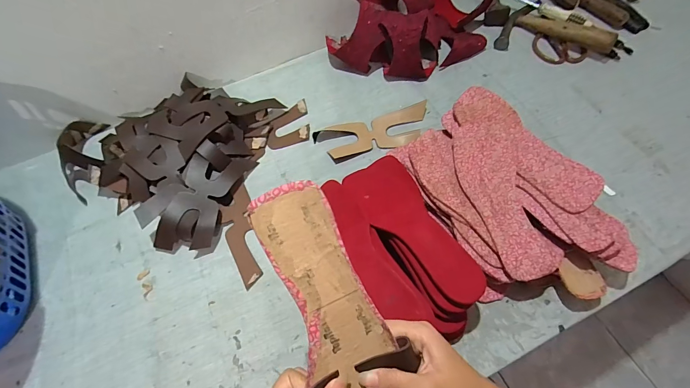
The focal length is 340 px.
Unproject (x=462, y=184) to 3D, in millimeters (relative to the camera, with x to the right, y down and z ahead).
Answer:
(173, -14, 495)

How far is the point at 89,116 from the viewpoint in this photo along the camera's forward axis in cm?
61.7

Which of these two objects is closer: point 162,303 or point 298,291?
point 298,291

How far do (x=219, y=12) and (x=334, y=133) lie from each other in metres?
0.297

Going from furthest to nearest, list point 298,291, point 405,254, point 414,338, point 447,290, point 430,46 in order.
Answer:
point 430,46 → point 405,254 → point 447,290 → point 414,338 → point 298,291

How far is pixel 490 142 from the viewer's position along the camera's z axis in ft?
1.633

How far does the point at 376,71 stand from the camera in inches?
27.58

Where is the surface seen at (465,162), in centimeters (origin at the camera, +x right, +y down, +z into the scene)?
(18.0, -4.8, 50.1)

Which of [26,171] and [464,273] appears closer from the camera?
[464,273]

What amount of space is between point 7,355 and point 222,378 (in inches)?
12.48

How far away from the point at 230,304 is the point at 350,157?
31.1cm

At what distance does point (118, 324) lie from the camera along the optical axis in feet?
1.591

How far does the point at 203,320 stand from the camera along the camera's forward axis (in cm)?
48.2

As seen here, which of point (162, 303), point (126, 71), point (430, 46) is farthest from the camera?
point (430, 46)

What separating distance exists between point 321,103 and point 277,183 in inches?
7.62

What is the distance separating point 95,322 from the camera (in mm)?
490

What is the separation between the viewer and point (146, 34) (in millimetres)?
562

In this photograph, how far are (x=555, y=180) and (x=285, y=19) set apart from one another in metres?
0.559

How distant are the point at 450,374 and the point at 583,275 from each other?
0.996 ft

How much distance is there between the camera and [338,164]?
0.602 meters

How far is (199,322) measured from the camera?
1.575ft

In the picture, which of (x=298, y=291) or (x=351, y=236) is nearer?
(x=298, y=291)

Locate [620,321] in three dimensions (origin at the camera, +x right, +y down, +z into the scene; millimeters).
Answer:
(948, 440, 1155)
